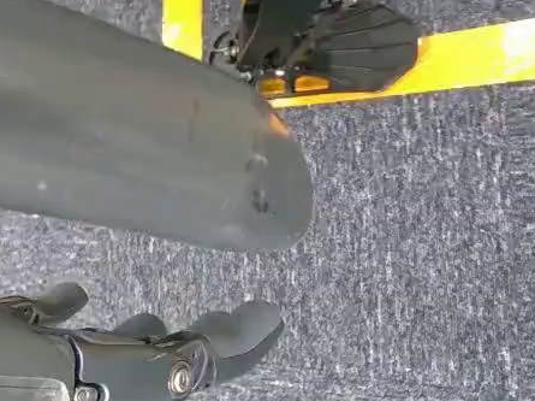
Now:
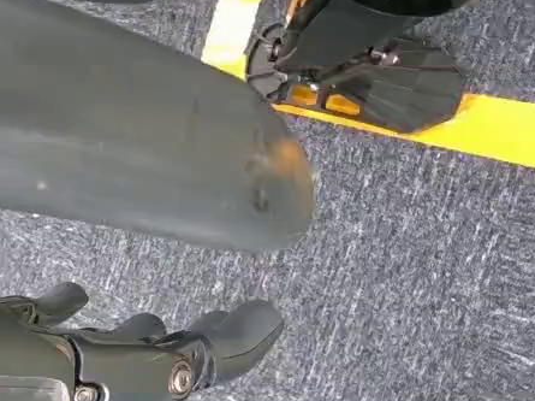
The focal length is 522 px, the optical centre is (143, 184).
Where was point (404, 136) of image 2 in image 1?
[378, 94]
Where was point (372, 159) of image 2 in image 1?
[355, 125]
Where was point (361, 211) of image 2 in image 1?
[363, 177]
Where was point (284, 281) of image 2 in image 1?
[312, 270]
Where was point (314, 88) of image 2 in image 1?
[280, 74]
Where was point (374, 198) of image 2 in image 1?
[371, 160]
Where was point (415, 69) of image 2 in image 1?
[365, 30]
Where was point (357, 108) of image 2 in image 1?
[325, 83]
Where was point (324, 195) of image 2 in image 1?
[322, 175]
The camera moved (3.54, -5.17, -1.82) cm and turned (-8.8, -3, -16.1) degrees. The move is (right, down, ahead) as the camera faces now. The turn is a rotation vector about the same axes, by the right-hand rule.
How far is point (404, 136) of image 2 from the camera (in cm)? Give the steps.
Same point in image 1: (378, 94)
Lens distortion: small
With the camera's turn undone = (378, 94) rotated by (8.8, 3, 16.1) degrees = (447, 84)
Disparity in y = 84 - 136 = -52 px
Pixels from centre = 84 - 184 = -100 px
Depth = (focal length * move down - pixels from centre * move ahead) / disparity = (522 * (-5.17) - (-100) * (-1.82)) / (-52) = (-2698.74 - 182) / (-52) = -2880.74 / (-52) = 55.4 cm
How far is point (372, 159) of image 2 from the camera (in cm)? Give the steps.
Same point in image 1: (355, 125)
Lens distortion: small
With the camera's turn undone = (355, 125) rotated by (8.8, 3, 16.1) degrees = (412, 109)
Disparity in y = 109 - 159 = -50 px
Pixels from centre = 109 - 184 = -75 px
Depth = (focal length * move down - pixels from centre * move ahead) / disparity = (522 * (-5.17) - (-75) * (-1.82)) / (-50) = (-2698.74 - 136.5) / (-50) = -2835.24 / (-50) = 56.7 cm
